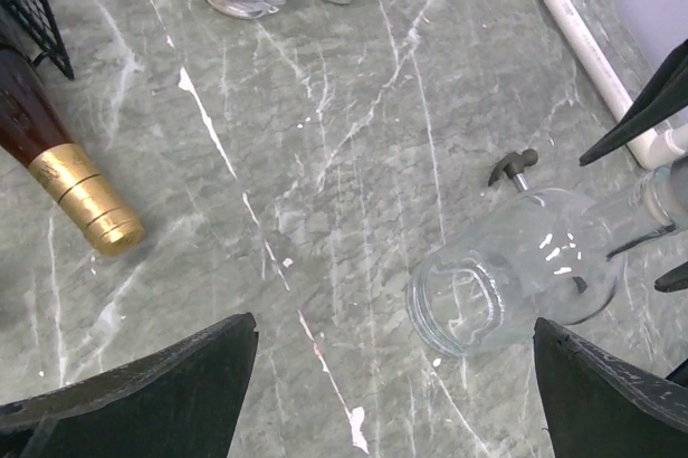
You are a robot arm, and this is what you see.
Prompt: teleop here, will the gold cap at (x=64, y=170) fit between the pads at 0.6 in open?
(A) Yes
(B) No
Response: B

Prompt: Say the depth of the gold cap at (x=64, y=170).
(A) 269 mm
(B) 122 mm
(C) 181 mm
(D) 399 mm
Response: A

